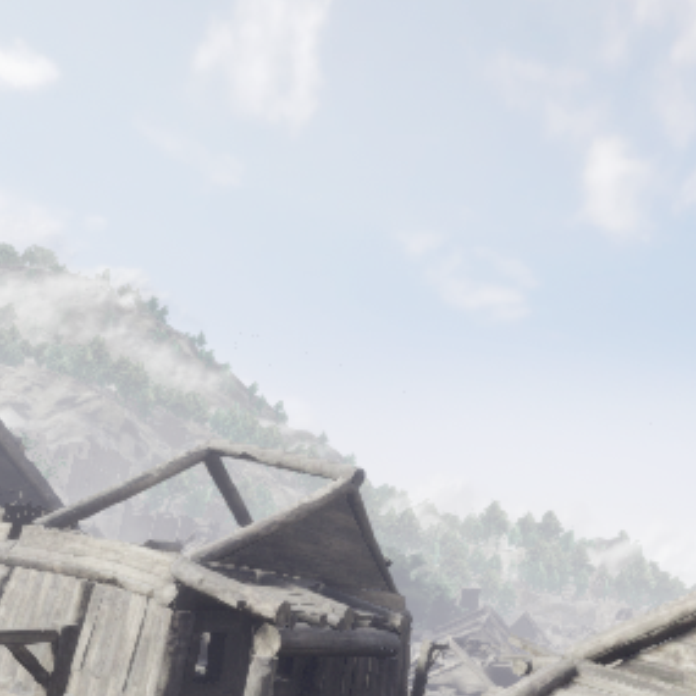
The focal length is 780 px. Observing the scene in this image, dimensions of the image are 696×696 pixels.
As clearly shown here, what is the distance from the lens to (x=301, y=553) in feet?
56.3

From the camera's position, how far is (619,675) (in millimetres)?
9567

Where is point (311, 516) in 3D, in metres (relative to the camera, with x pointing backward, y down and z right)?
(-17.35, 3.93, -0.75)

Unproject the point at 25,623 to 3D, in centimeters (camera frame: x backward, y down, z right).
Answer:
(-1546, 555, -622)

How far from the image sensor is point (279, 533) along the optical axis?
1648cm

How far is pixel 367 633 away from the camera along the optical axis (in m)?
15.2

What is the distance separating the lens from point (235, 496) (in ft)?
72.6

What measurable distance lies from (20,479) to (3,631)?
17.5 metres

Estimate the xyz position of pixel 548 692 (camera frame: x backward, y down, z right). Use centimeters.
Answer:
(-901, 435, 251)

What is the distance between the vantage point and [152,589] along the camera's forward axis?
1409cm

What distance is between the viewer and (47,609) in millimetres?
15335

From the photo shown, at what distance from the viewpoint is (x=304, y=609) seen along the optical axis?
13915mm

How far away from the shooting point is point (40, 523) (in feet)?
56.3
